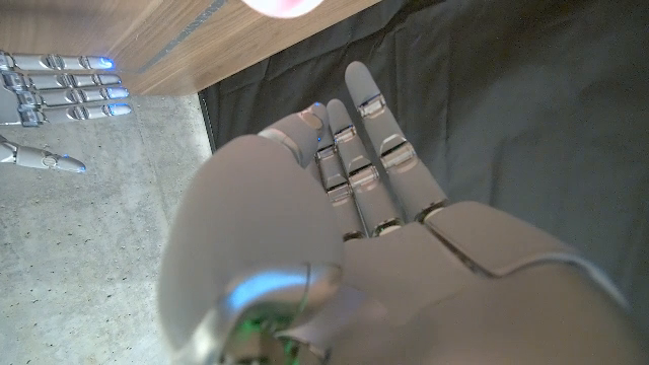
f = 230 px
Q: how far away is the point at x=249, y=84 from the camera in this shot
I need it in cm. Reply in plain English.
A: The distance between the lens and the point at x=249, y=84 is 77.3 centimetres.
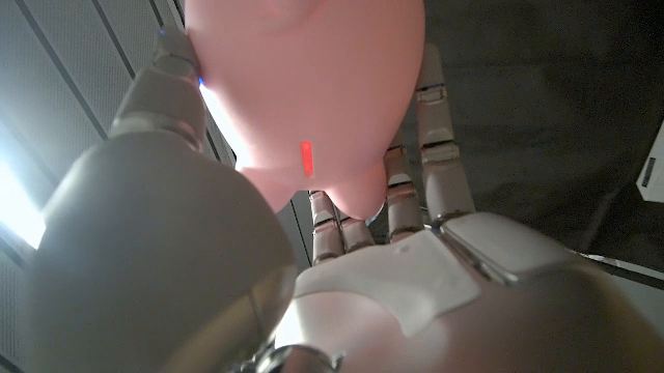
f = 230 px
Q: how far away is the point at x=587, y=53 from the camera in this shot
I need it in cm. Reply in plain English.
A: The distance between the lens and the point at x=587, y=53 is 41.4 centimetres.
